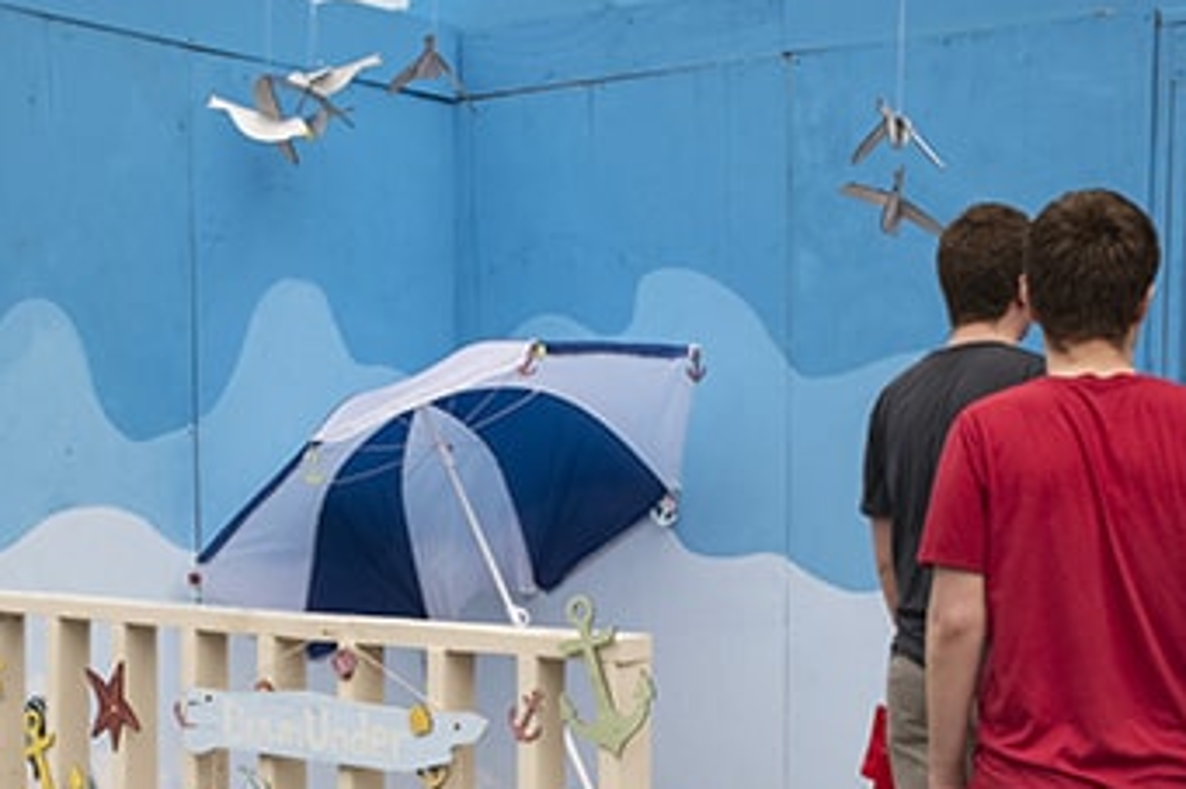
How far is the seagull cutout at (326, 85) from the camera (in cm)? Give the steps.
Endpoints: (283, 82), (381, 61)
Actual span ≈ 29.8 cm
Apparent span = √((381 - 283)² + (82 - 61)²) = 100 px
Focal length ≈ 2200 px
Depth = focal length × actual span / apparent span = 2200 × 29.8 / 100 = 655.6 cm
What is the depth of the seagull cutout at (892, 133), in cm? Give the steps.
Endpoints: (848, 161), (948, 163)
Actual span ≈ 28.4 cm
Apparent span = √((948 - 848)² + (163 - 161)²) = 100 px
Depth = focal length × actual span / apparent span = 2200 × 28.4 / 100 = 624.8 cm
